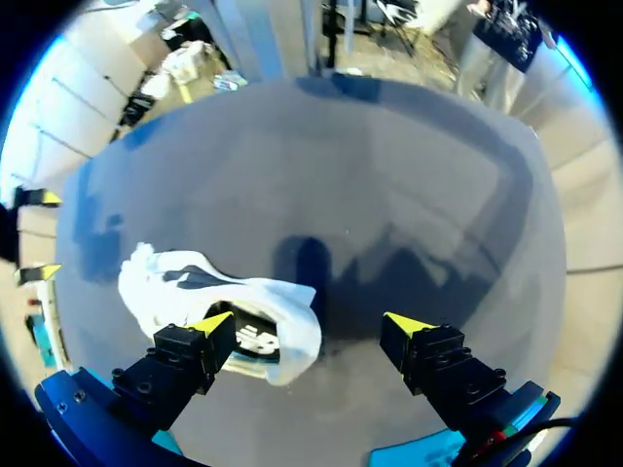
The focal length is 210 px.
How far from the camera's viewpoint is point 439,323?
218mm

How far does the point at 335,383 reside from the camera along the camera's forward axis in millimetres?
216

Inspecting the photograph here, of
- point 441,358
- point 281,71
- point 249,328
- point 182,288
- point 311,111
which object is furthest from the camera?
point 281,71

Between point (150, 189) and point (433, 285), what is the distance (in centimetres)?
46.0

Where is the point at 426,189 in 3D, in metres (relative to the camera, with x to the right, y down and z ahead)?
(0.159, -0.067, 0.242)

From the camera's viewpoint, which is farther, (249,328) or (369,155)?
(369,155)

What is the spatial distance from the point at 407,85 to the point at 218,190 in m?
0.374

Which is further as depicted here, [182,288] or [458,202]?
[458,202]

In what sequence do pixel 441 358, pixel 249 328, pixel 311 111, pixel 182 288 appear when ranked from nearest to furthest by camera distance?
1. pixel 441 358
2. pixel 182 288
3. pixel 249 328
4. pixel 311 111

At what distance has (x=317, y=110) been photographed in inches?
10.50

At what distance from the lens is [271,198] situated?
25.2 centimetres

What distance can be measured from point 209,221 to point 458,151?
394 mm

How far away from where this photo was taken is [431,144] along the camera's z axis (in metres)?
0.250

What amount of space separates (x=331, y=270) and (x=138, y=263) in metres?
0.231

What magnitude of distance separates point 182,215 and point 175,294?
149mm

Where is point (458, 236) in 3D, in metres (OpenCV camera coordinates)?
(0.204, -0.002, 0.231)

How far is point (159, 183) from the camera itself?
0.884 ft

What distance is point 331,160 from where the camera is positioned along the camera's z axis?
0.834 feet

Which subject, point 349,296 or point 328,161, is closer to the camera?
point 349,296

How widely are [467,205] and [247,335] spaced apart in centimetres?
33.7

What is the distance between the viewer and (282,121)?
0.267 metres

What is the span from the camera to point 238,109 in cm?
27.7

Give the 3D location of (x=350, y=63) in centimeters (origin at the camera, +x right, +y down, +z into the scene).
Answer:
(33.4, -141.4, 119.3)
